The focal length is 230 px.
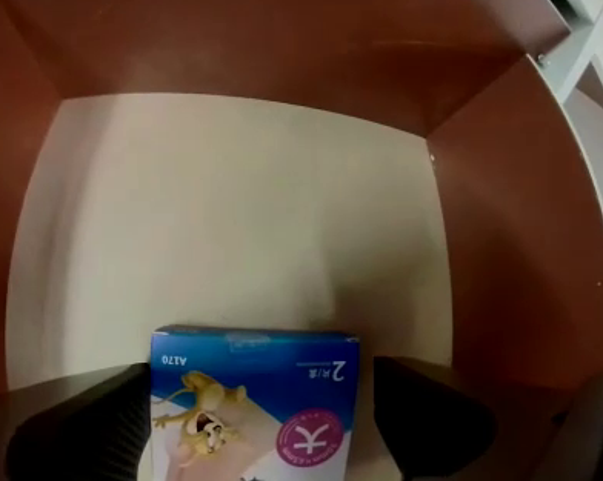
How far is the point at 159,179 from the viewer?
0.112 metres

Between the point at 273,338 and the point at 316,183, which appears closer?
the point at 273,338

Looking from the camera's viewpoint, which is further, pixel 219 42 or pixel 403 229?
pixel 403 229

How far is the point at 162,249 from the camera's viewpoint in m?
0.105

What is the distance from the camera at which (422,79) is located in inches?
4.46

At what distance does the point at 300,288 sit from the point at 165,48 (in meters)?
0.142

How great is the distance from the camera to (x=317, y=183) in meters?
0.135

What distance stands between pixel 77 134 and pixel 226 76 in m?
0.104

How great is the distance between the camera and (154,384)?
0.267 ft

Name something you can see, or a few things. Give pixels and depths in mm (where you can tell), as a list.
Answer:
- small bandage box (253, 472)
- open drawer (228, 195): 120 mm

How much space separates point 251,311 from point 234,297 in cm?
1.1

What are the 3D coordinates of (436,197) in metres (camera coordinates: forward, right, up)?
(0.152, 0.093, 0.030)

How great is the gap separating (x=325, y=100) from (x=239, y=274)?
116 mm

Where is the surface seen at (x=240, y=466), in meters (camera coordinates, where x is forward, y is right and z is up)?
(0.074, -0.024, -0.100)

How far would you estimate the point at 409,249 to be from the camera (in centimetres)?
14.0

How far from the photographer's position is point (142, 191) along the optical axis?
109mm

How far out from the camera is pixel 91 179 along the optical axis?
102mm

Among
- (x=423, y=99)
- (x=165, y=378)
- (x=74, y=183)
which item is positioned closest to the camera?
(x=165, y=378)
